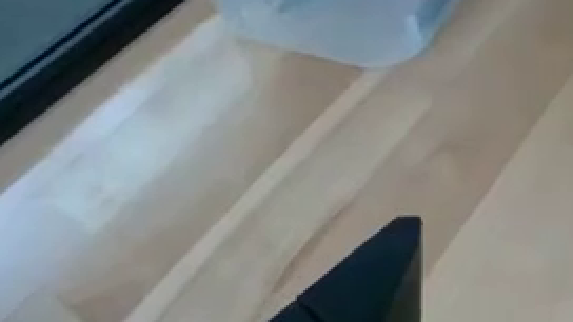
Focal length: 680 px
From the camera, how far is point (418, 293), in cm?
Roughly 9.7 cm
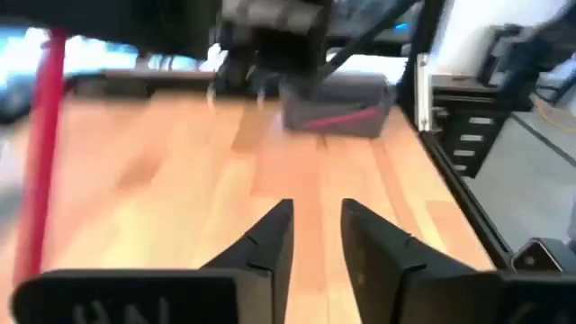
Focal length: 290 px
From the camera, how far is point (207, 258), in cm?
Roughly 31.0 cm
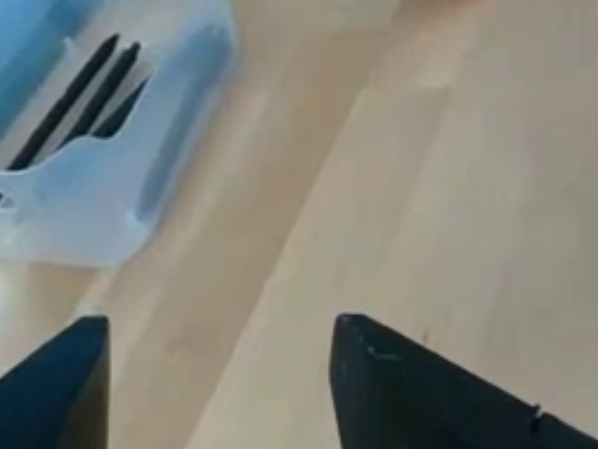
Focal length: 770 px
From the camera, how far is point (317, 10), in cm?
Roughly 46.2 cm
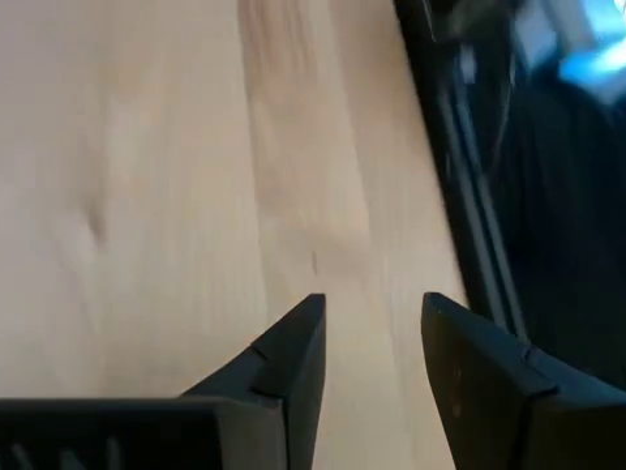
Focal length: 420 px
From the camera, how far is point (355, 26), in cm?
Roughly 21.1 cm
